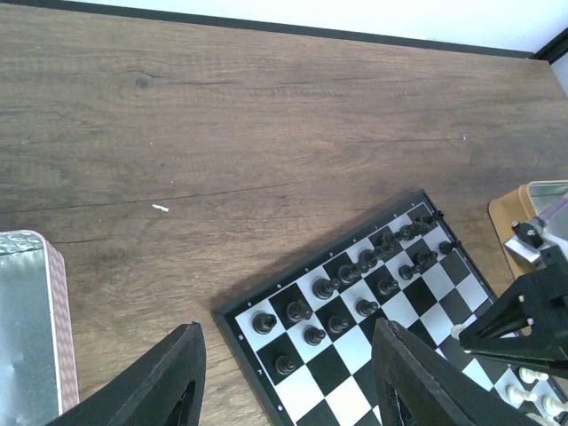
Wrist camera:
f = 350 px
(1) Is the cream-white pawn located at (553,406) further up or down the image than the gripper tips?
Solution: down
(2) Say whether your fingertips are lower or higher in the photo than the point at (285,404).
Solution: higher
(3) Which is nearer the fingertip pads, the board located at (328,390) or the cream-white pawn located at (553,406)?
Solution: board
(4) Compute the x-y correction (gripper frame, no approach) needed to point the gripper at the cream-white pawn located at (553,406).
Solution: 10.7 inches to the right, 10.0 inches down
